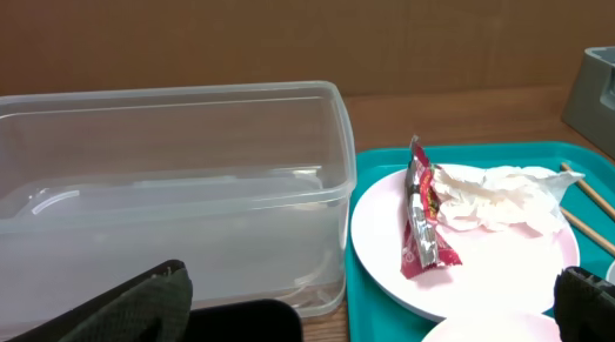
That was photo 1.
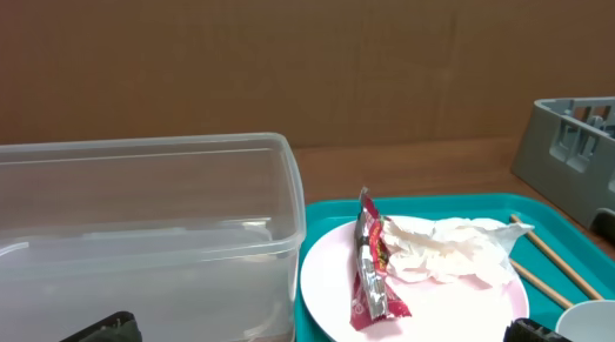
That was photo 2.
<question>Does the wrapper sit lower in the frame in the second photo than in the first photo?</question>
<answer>Yes.</answer>
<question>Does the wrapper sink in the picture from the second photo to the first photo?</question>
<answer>No.</answer>
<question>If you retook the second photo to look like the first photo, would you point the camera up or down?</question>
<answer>Down.</answer>
